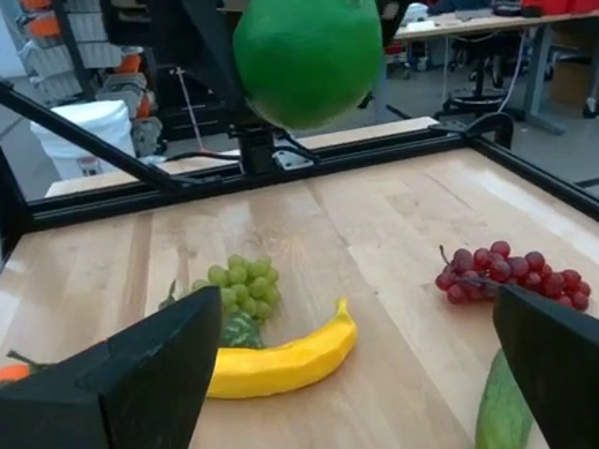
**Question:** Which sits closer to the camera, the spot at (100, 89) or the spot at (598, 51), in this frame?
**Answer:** spot at (100, 89)

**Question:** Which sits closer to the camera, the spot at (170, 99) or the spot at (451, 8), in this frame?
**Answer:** spot at (451, 8)

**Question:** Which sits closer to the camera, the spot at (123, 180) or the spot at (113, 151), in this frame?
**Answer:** spot at (113, 151)

